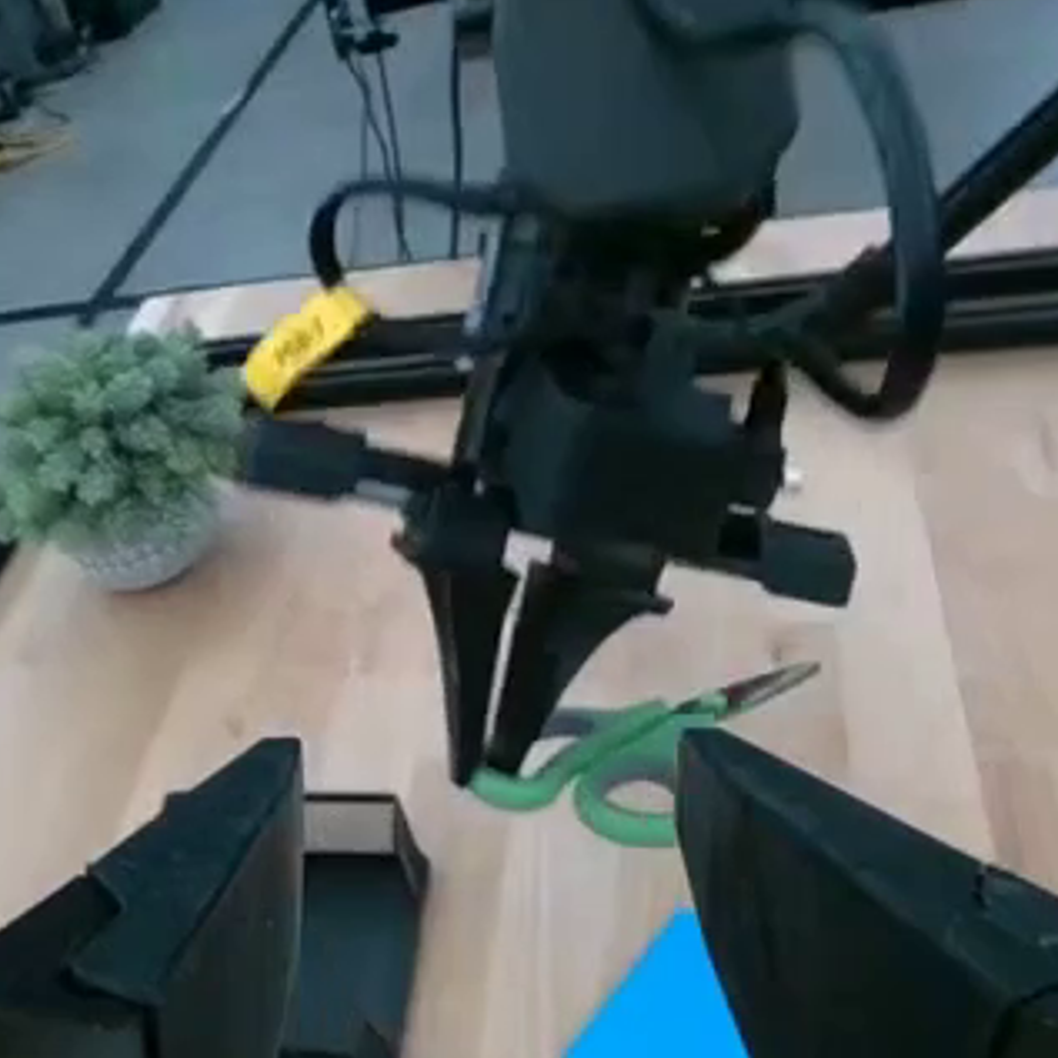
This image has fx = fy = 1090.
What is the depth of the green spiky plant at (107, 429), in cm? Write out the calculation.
Physical span ≈ 10.9 cm
Edge pixels: (104, 334), (111, 538)
Span in pixels = √((111 − 104)² + (538 − 334)²) = 204 px
Distance = focal length × physical span / span in pixels = 1090 × 10.9 / 204 = 58.2 cm
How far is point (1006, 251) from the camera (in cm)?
64.4
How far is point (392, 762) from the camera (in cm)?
50.6
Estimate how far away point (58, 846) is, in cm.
51.7
